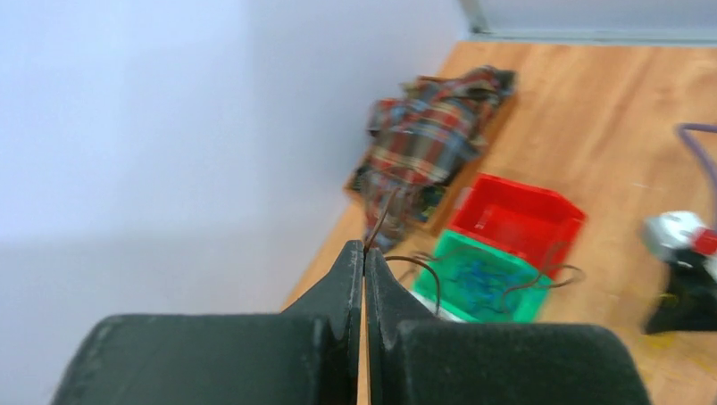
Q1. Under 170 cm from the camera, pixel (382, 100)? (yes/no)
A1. yes

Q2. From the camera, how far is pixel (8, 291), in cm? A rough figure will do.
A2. about 55 cm

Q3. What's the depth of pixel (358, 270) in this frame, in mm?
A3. about 111 mm

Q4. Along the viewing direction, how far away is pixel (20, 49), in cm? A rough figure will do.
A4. about 49 cm

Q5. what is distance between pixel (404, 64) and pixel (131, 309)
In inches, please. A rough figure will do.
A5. about 30 in

